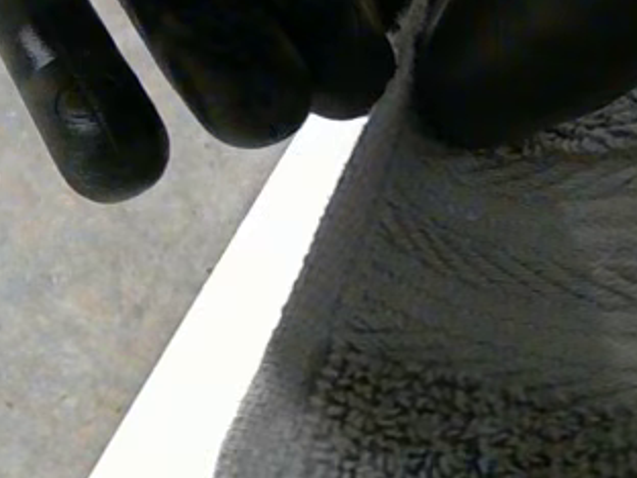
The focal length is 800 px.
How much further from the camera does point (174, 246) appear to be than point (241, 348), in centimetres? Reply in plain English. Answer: Estimated 9.4 cm.
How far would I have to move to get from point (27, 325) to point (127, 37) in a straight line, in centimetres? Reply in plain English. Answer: Close to 19.6 cm.
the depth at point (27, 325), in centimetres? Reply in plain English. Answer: Maybe 50.9 cm.
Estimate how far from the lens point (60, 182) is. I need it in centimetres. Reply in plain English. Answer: Roughly 51.2 cm.
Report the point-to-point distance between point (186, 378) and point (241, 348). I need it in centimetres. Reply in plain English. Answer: Best guess: 5.6 cm.
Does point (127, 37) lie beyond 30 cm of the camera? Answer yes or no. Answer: Yes
